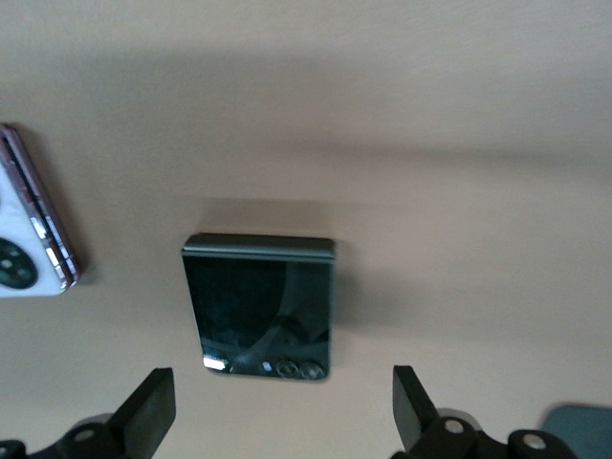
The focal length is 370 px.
the lilac-white phone located at (30, 240) camera distance (centimeters): 17.3
the small squarish black phone located at (261, 306) width estimate (centimeters): 6.7
